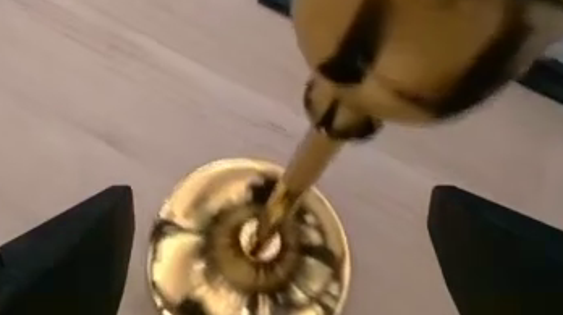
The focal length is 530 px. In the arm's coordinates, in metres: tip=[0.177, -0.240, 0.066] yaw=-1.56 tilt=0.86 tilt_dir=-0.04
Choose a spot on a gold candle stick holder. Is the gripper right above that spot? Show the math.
Gold candle stick holder: pixel (248, 260)
Going straight down, the gripper lands at: (261, 282)
Error right in the image ≈ -0.004 m
Error up in the image ≈ 0.006 m
Image right, in the arm's axes = (cos(yaw), sin(yaw)) = (cos(-1.56), sin(-1.56)) = (0.011, -1.000)
Image up, in the arm's axes = (-sin(yaw), cos(yaw)) = (1.000, 0.011)
Move = error right × image right + error up × image up = -0.004 × (0.011, -1.000) + 0.006 × (1.000, 0.011) = (0.006, 0.004) m
Goal = tip + move = (0.177, -0.240) + (0.006, 0.004) = (0.183, -0.236) m
Length of the move = √(0.006² + 0.004²) = 0.007 m
Lined up (within 0.02 m)? 0.007 < 0.02, so yes
